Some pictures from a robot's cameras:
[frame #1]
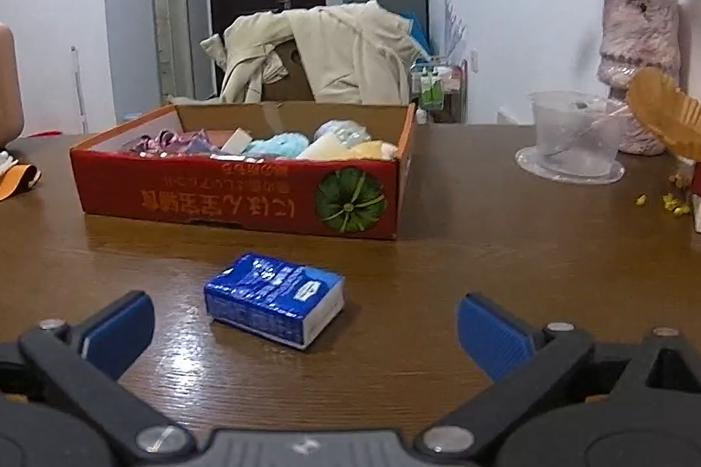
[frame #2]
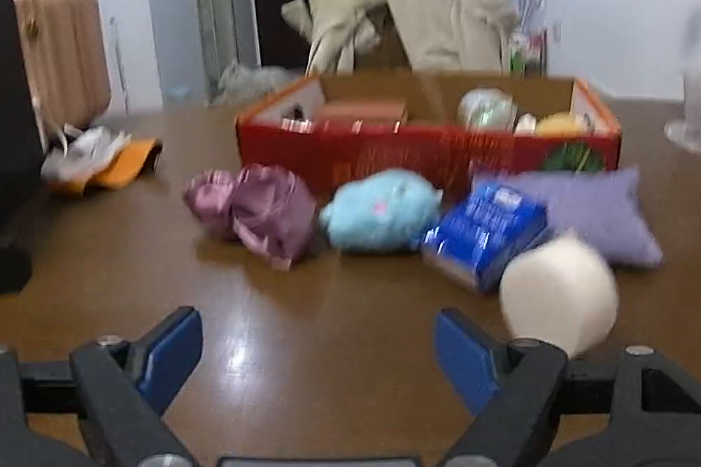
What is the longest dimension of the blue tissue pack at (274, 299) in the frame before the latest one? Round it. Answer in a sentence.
The actual length of the blue tissue pack at (274, 299) in the frame before the latest one is close to 8 cm.

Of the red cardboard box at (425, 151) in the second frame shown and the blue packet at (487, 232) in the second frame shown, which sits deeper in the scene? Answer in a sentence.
Of the red cardboard box at (425, 151) in the second frame shown and the blue packet at (487, 232) in the second frame shown, the one with the larger depth is the red cardboard box.

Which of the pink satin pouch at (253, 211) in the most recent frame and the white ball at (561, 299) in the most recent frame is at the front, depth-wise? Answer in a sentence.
Of the pink satin pouch at (253, 211) in the most recent frame and the white ball at (561, 299) in the most recent frame, the shallower in depth is the white ball.

